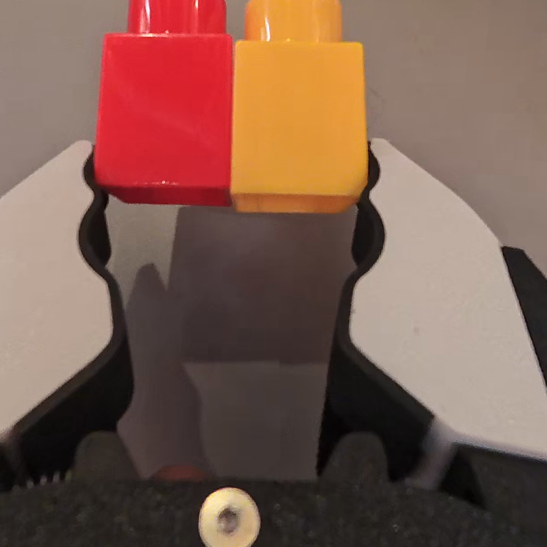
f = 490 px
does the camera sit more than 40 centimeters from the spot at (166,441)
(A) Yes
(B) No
B

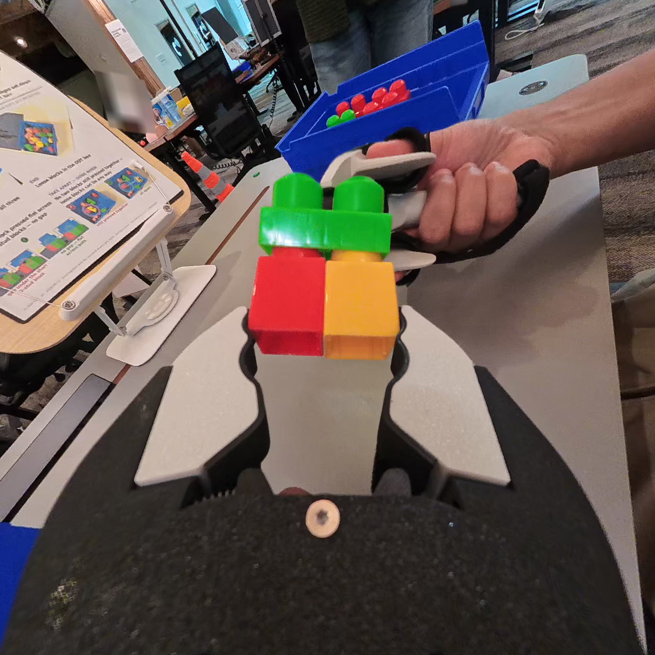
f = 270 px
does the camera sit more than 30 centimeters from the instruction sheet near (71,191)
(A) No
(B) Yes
B

